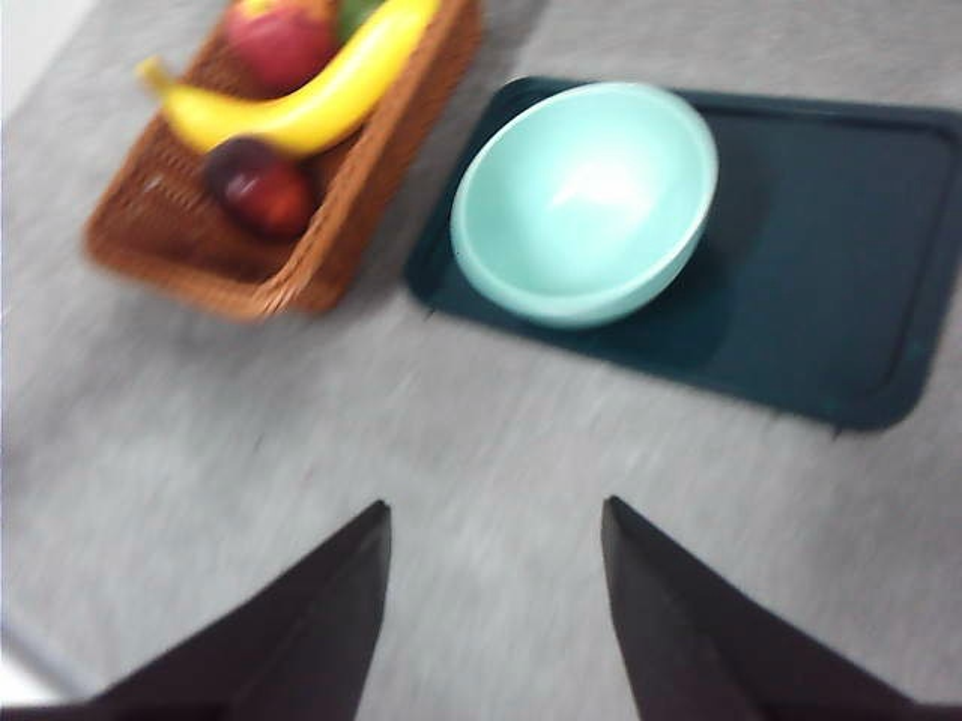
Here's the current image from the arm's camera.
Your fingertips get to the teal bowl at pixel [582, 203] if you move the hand 0.048 metres to the right, 0.018 metres up and 0.266 metres forward.
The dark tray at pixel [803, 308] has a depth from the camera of 0.311 metres.
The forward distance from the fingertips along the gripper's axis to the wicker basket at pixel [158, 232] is 0.352 metres.
